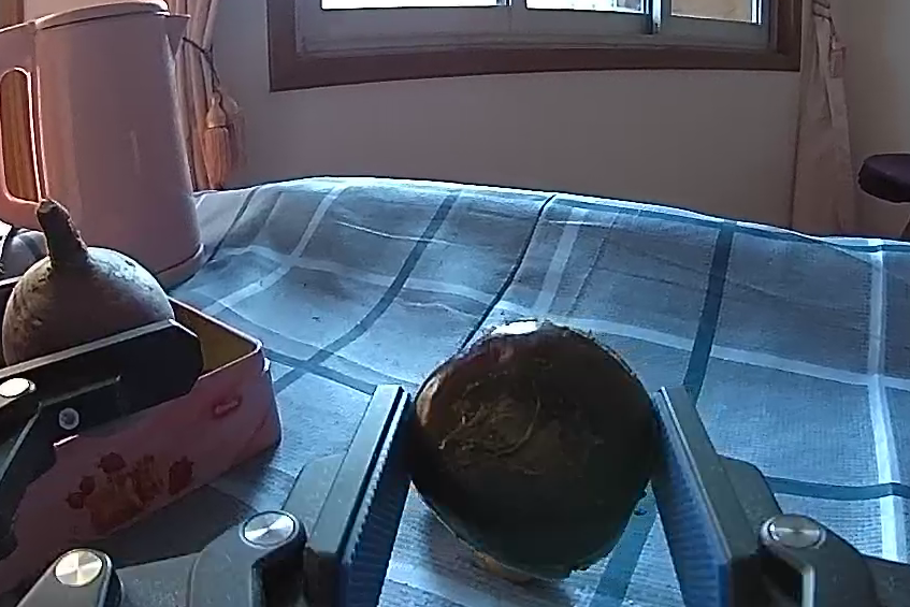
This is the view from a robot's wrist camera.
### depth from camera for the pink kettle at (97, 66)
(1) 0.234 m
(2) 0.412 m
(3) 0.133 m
(2)

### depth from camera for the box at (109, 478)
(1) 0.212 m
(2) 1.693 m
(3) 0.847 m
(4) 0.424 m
(1)

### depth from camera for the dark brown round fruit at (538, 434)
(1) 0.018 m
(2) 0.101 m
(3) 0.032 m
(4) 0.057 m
(2)

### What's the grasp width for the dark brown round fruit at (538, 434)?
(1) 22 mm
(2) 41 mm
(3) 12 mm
(2)

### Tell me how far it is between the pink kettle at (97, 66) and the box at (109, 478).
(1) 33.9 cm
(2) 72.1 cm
(1)

